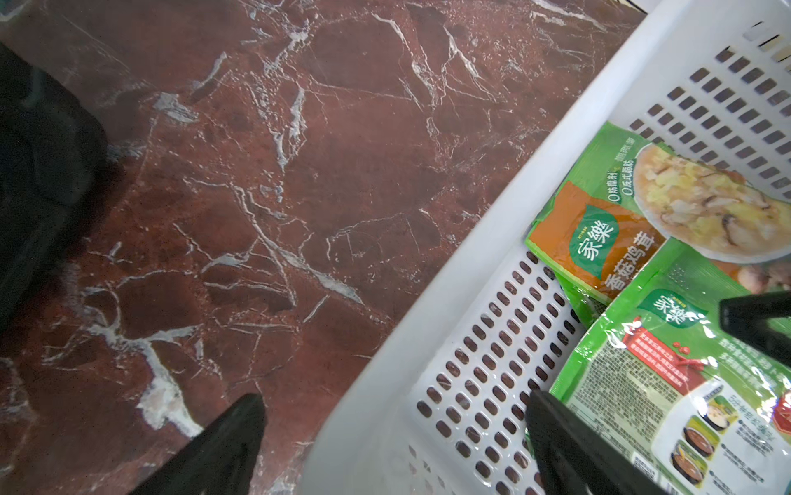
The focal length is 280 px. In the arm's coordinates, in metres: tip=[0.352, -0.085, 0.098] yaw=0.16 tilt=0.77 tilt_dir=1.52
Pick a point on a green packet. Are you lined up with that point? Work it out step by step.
Green packet: at (677, 392)
Spot straight below the gripper: (369, 370)
Gap right in the image ~ 0.182 m
Gap up in the image ~ -0.013 m
Image right, in the arm's axes = (cos(yaw), sin(yaw)) = (cos(0.16), sin(0.16)) = (0.987, 0.159)
Image up, in the arm's axes = (-sin(yaw), cos(yaw)) = (-0.159, 0.987)
Move = gap right * image right + gap up * image up = 0.182 * (0.987, 0.159) + (-0.013) * (-0.159, 0.987) = (0.182, 0.016) m
Target = tip + move = (0.352, -0.085) + (0.182, 0.016) = (0.534, -0.069) m
Length of the move = sqrt(0.182**2 + 0.016**2) = 0.183 m
Lined up (within 0.02 m)? 0.183 >= 0.02, so no
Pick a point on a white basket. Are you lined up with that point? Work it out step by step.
White basket: at (693, 83)
Spot straight below the gripper: (369, 370)
Gap right in the image ~ 0.218 m
Gap up in the image ~ 0.178 m
Image right, in the arm's axes = (cos(yaw), sin(yaw)) = (cos(0.16), sin(0.16)) = (0.987, 0.159)
Image up, in the arm's axes = (-sin(yaw), cos(yaw)) = (-0.159, 0.987)
Move = gap right * image right + gap up * image up = 0.218 * (0.987, 0.159) + 0.178 * (-0.159, 0.987) = (0.187, 0.210) m
Target = tip + move = (0.352, -0.085) + (0.187, 0.210) = (0.539, 0.125) m
Length of the move = sqrt(0.187**2 + 0.210**2) = 0.281 m
Lined up (within 0.02 m)? 0.281 >= 0.02, so no
